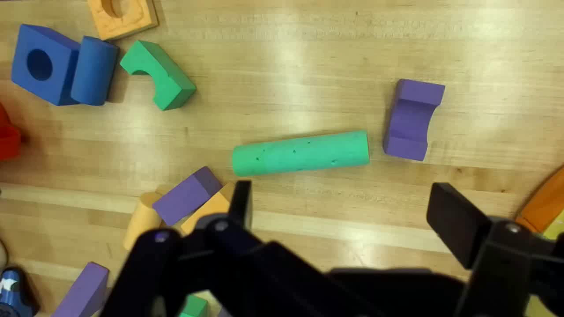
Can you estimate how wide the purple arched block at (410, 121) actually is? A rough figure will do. 4 centimetres
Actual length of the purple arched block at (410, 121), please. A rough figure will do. 8 centimetres
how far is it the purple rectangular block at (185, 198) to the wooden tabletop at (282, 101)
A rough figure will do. 17 centimetres
